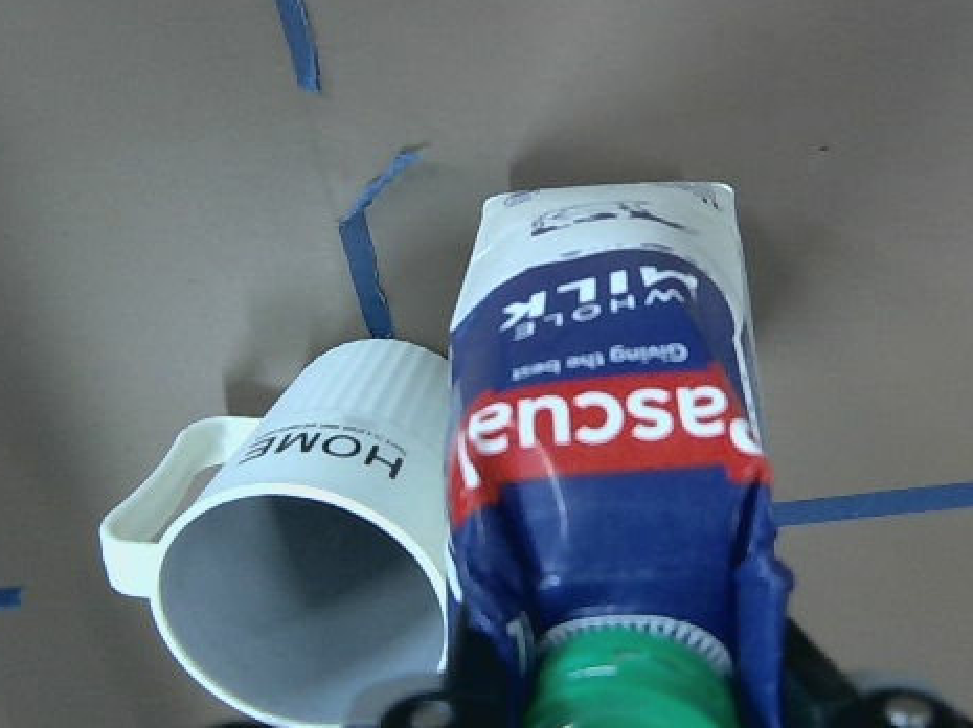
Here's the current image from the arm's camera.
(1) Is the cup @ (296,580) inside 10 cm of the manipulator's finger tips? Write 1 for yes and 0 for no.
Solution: 0
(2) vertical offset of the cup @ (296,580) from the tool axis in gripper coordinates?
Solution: 5.8 cm down
